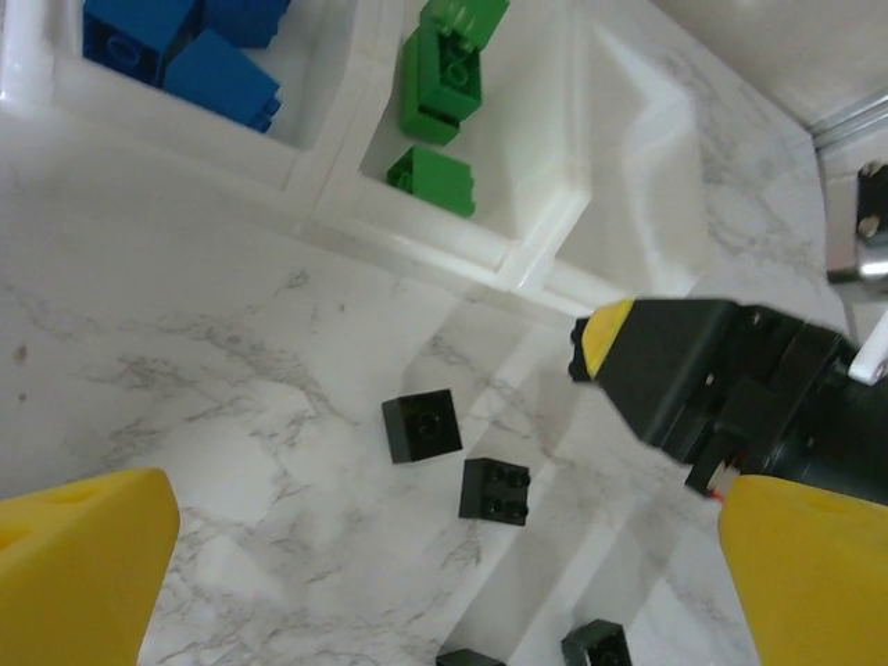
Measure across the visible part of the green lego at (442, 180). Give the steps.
True size ≈ 4.5 cm
Endpoints: (397, 162), (472, 193)
Size in the image = √((472 − 397)² + (193 − 162)²) = 81 px
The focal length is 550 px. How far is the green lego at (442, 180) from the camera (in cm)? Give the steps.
Distance = focal length × true size ÷ size in the image = 550 × 4.5 ÷ 81 = 30.6 cm
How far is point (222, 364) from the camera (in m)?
0.244
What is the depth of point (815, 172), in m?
0.702
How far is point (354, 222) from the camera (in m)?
0.260
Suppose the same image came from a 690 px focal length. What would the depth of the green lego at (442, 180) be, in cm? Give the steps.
Distance = focal length × true size ÷ size in the image = 690 × 4.5 ÷ 81 = 38.3 cm
